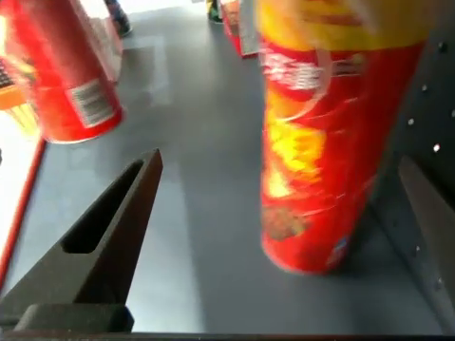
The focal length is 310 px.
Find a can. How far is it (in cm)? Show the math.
Position in the image: (37, 32)
Opposite edges: (13, 79), (92, 47)
Apparent size = sqrt((92 - 13)**2 + (79 - 47)**2) = 85 px
Real size ~ 6.3 cm
Distance = focal length * real size / apparent size = 310 * 6.3 / 85 = 23.0 cm
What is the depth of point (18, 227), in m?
0.267
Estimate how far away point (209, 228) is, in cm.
26.0
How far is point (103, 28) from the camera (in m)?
0.397
